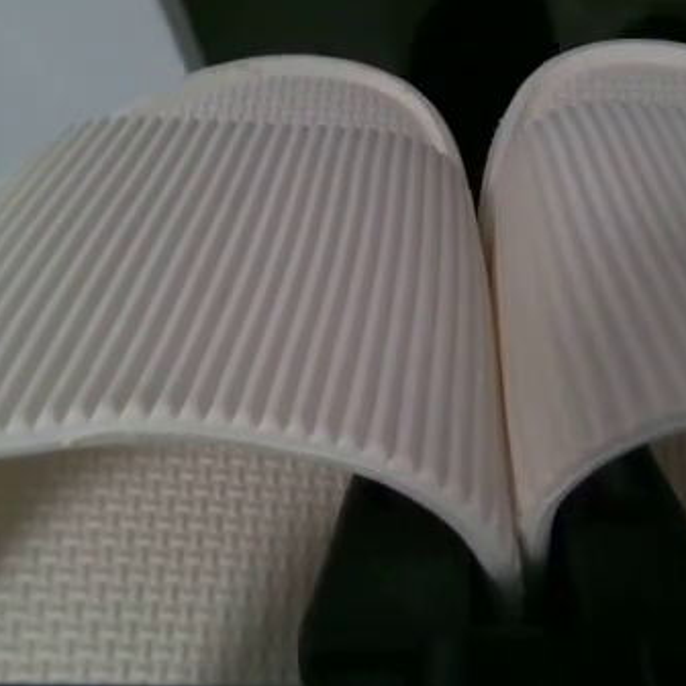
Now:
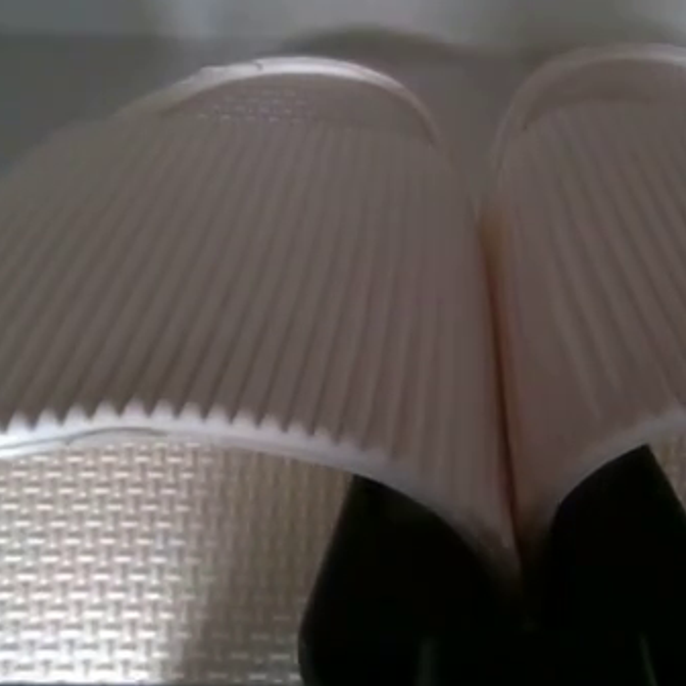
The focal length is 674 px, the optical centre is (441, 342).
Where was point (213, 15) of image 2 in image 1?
out of view
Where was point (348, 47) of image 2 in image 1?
out of view
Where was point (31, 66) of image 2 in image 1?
out of view
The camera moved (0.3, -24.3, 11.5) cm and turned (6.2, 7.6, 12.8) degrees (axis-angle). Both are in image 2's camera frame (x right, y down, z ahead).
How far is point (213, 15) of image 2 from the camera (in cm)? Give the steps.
Same point in image 1: out of view, so can't triangulate
Depth ≈ 21.6 cm
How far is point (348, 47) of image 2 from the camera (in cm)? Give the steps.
Same point in image 1: out of view, so can't triangulate
Depth ≈ 22.3 cm
